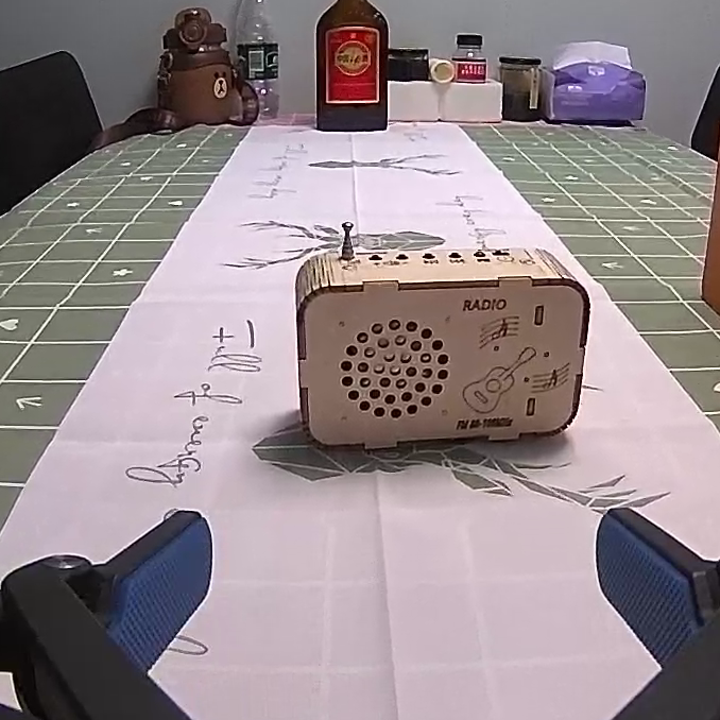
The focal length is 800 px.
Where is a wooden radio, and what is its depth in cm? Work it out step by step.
Position in the image: (413, 346)
Opposite edges: (297, 331), (583, 352)
Size in pixels = sqrt((583 - 297)^2 + (352 - 331)^2) = 287 px
Physical size: about 11.4 cm
Distance from the camera = focal length * physical size / size in pixels = 800 * 11.4 / 287 = 31.8 cm
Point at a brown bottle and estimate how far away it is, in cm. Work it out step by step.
Position in the image: (348, 34)
Opposite edges: (316, 39), (388, 39)
Size in pixels = 388 - 316 = 72 px
Physical size: about 9.5 cm
Distance from the camera = focal length * physical size / size in pixels = 800 * 9.5 / 72 = 105.6 cm
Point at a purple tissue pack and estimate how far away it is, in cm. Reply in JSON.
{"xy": [585, 92], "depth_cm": 113.4}
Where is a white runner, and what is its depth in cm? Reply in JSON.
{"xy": [413, 596], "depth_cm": 24.5}
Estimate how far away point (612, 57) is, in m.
1.169
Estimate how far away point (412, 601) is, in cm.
24.3
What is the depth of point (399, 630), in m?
0.230
